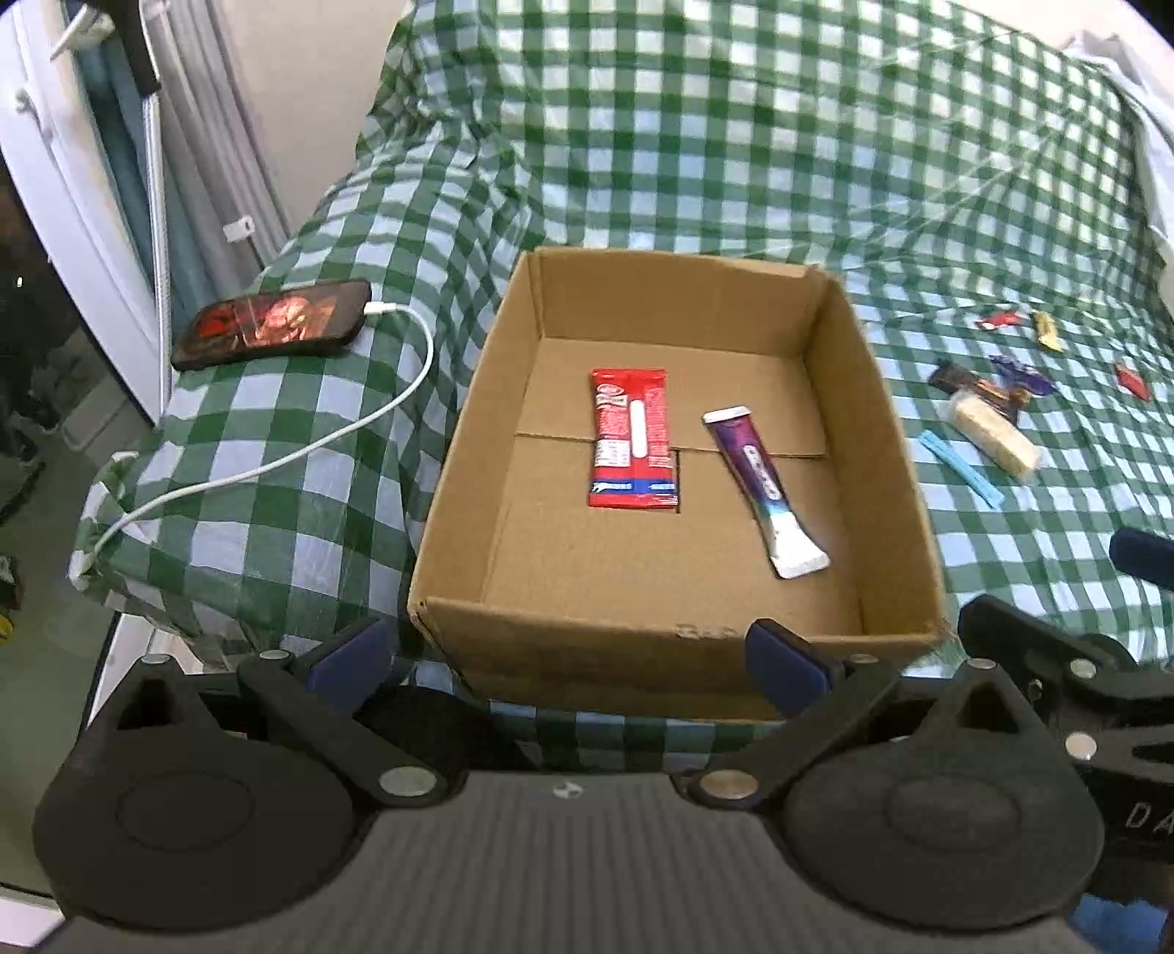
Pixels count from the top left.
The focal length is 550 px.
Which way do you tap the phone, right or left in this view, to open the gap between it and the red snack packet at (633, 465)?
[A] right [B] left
B
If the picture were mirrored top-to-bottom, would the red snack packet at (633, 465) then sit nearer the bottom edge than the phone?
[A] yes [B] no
B
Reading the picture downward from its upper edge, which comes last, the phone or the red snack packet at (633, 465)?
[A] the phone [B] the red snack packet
B
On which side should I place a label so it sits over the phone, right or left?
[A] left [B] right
A
